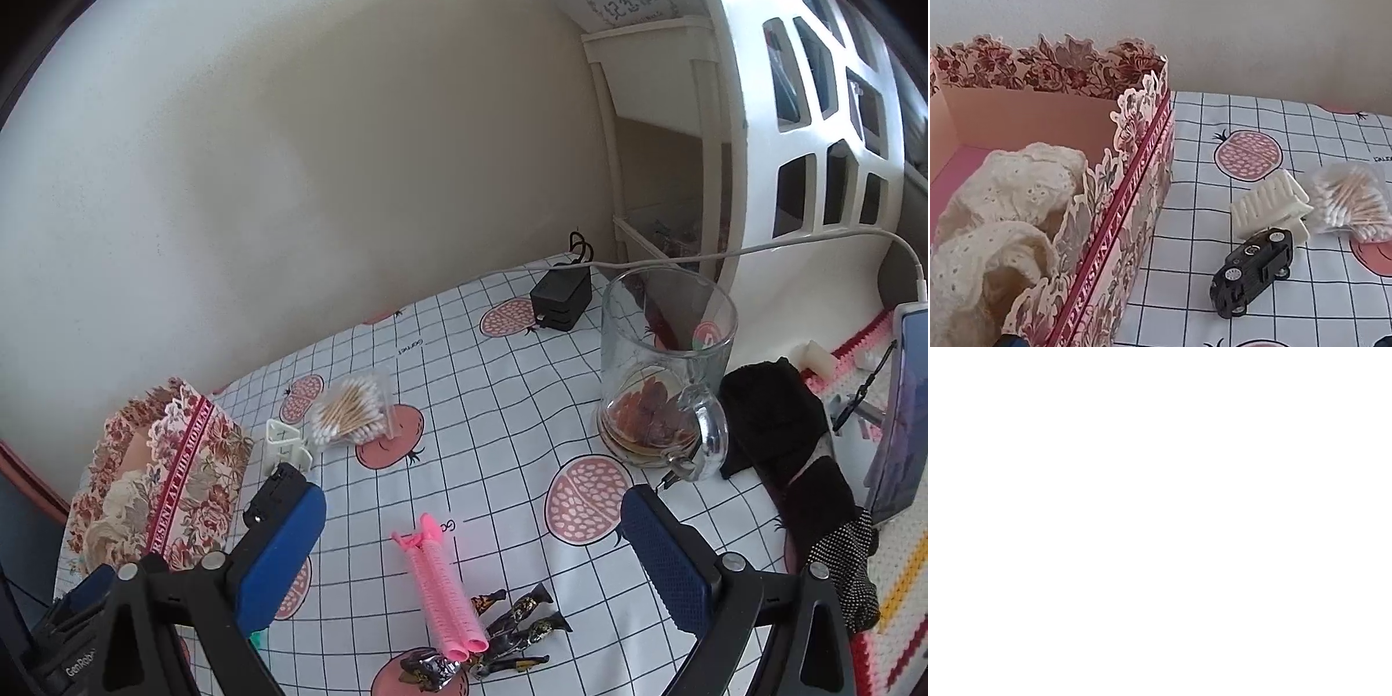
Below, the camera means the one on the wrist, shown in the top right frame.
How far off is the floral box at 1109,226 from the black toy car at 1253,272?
4 in
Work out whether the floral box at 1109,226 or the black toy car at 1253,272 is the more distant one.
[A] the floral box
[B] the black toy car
B
